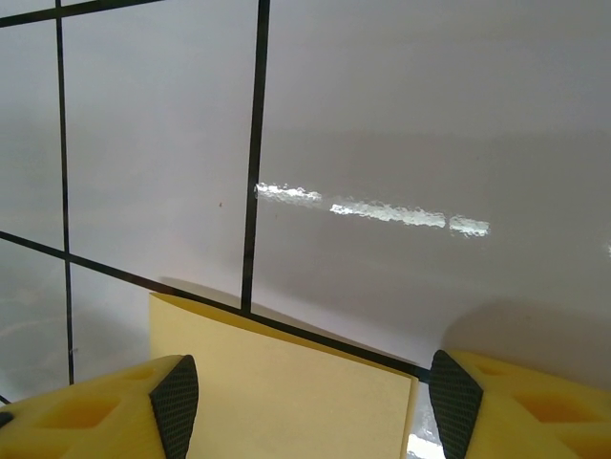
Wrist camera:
### From this vantage point, how far off is the spot at <273, 100>?
[A] 3.2 cm
[B] 5.9 cm
[C] 1.8 cm
[D] 10.7 cm
D

### How much distance separates the camera from the spot at <372, 349>?
[A] 4.9 cm
[B] 2.4 cm
[C] 10.2 cm
C

### What is the distance between the camera and the spot at <91, 156>?
[A] 15.0 cm
[B] 21.1 cm
A

### In terms of distance from the camera, does the spot at <400, 392> exceed the spot at <539, 125>?
[A] Yes
[B] No
A

### Which one is closer to the lens, the spot at <159, 230> or the spot at <412, 316>, in this image?
[A] the spot at <412, 316>
[B] the spot at <159, 230>
A

